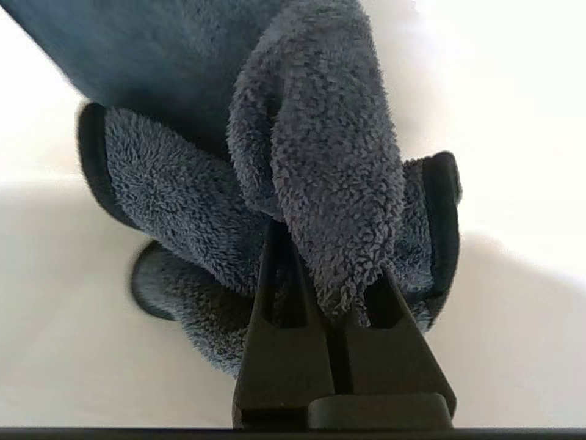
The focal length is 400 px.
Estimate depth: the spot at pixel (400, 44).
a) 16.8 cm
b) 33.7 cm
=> a)
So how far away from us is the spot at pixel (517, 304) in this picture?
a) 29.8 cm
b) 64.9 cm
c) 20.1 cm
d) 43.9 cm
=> c)
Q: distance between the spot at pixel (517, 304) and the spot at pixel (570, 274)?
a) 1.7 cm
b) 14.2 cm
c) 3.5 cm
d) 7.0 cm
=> c)
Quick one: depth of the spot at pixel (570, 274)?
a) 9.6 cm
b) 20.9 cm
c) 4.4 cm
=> b)
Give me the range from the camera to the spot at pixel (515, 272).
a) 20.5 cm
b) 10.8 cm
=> a)
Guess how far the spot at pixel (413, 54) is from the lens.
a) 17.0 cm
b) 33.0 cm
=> a)
